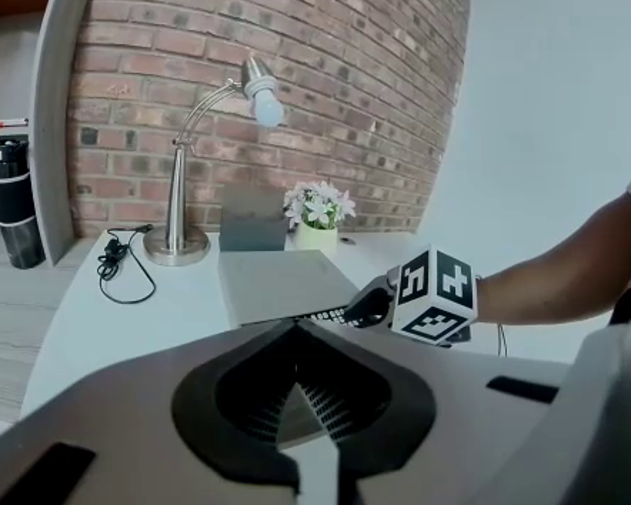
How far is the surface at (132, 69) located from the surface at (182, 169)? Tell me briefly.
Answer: Roughly 26.9 cm in a straight line.
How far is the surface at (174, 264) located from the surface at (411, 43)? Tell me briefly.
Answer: Roughly 104.6 cm in a straight line.
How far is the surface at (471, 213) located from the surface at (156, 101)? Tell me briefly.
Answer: Roughly 124.1 cm in a straight line.
